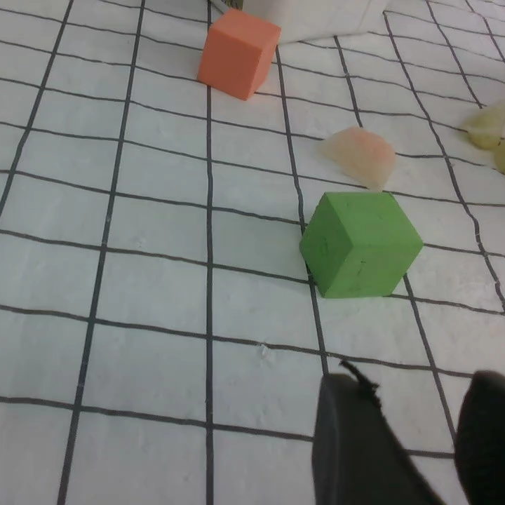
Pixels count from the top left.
[request] Looking at the pinkish dumpling, how wide is it? I need it in centimeters.
[reply] 2.8 cm
[request] distance from camera to the pinkish dumpling? I need it in centimeters.
[reply] 36.6 cm or so.
[request] Report the depth value at the green cube. I need it in centimeters.
[reply] Somewhere near 26.6 cm.
[request] What is the longest measurement of the pinkish dumpling? I need it in centimeters.
[reply] close to 4.2 cm
[request] The green cube at (361, 245) from the pinkish dumpling at (359, 156), distance? I need it in centimeters.
[reply] Estimated: 11.7 cm.
